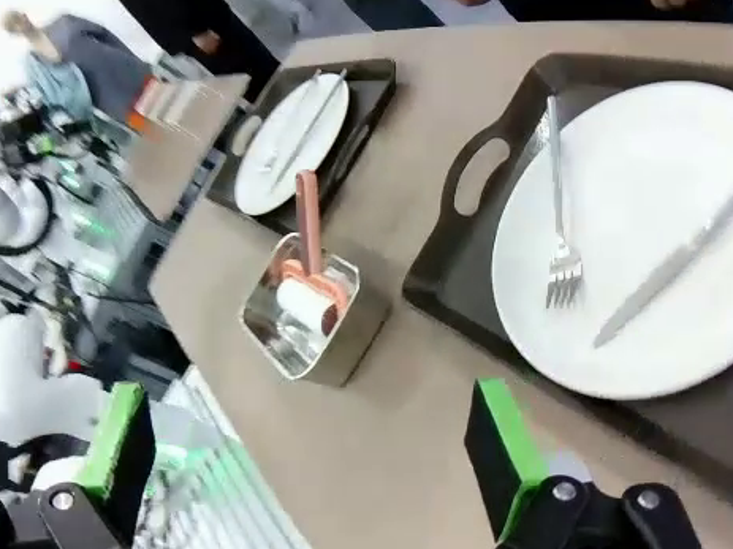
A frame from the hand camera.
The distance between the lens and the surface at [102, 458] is 103mm.
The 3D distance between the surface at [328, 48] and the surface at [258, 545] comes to 831mm.
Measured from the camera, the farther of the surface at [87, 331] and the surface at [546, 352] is the surface at [87, 331].
